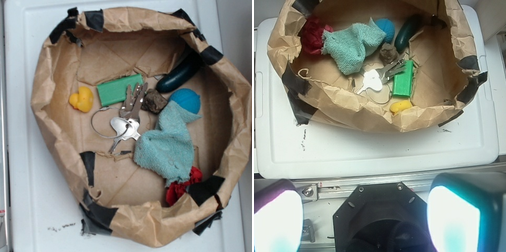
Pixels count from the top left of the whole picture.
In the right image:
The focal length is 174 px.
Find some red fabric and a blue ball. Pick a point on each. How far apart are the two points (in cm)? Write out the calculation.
Red fabric: at (312, 35), depth ≈ 25.9 cm
Blue ball: at (384, 27), depth ≈ 26.5 cm
Difference across the image ≈ 11.3 cm
Depth difference = 26.5 - 25.9 = 0.6 cm
Straight-line distance = √(difference across the image² + depth difference²) = √(11.3² + 0.6²) = 11.3 cm
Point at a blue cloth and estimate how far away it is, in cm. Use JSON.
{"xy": [352, 44], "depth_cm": 26.5}
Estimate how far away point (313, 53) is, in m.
0.272
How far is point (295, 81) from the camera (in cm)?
19.2
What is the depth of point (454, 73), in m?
0.278
